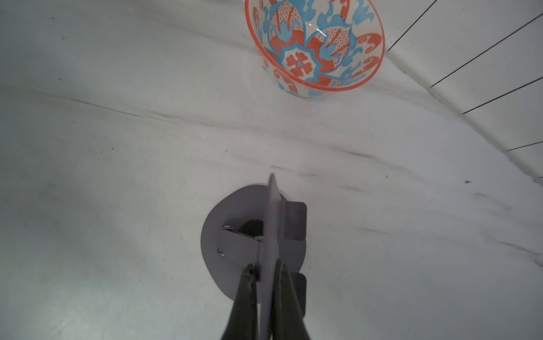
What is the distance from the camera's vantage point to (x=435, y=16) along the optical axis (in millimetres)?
212

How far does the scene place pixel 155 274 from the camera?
141 millimetres

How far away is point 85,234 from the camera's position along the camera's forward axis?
0.14m

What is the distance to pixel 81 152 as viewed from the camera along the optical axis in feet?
0.49

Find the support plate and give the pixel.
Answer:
[271, 212]

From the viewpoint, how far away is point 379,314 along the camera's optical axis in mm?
167

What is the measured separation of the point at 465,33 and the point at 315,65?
169 mm

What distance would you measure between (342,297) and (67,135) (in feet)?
0.85

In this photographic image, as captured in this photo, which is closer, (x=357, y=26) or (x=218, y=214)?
(x=218, y=214)

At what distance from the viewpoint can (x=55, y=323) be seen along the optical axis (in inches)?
4.89

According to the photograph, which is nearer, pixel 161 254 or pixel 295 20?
pixel 161 254

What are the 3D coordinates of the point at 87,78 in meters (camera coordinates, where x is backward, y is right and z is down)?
(-0.162, -0.151, -0.073)

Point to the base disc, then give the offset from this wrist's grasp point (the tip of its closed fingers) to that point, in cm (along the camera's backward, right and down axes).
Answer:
[214, 244], offset (-5.8, -4.0, 0.5)

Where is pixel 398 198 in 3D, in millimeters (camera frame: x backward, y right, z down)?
(-196, 139, 27)

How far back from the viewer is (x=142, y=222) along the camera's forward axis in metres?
0.15

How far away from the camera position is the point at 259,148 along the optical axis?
17.9cm

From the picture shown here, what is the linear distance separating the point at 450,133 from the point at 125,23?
37.3 centimetres

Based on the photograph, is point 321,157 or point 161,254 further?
point 321,157

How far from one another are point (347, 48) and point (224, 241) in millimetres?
200
